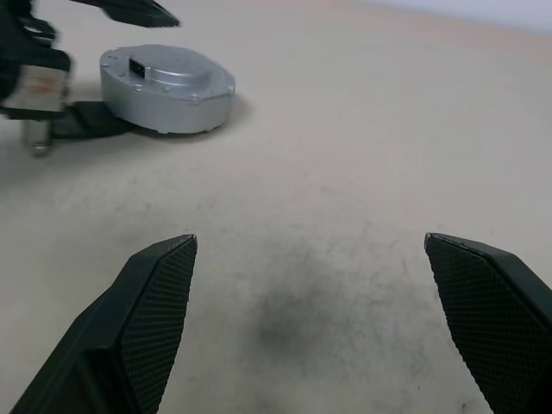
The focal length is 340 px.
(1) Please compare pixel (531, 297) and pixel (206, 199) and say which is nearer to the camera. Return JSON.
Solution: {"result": "pixel (531, 297)"}
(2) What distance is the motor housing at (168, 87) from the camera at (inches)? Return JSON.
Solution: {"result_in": 8.3}
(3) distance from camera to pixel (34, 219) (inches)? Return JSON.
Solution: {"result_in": 6.7}
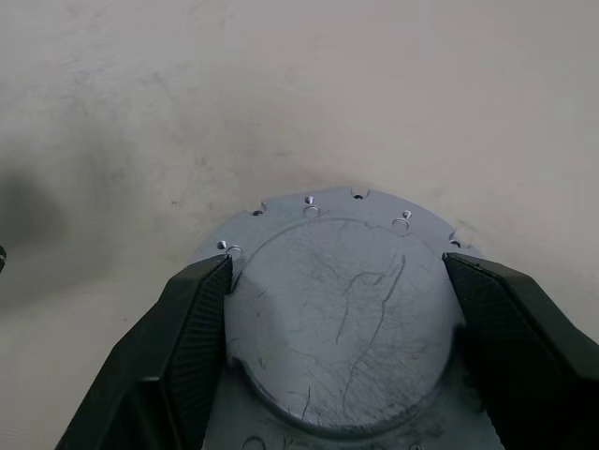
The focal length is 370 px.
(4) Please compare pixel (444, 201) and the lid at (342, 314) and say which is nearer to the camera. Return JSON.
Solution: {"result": "lid at (342, 314)"}
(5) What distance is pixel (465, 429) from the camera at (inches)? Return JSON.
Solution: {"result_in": 2.9}
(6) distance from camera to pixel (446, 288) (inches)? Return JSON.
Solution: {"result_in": 3.6}
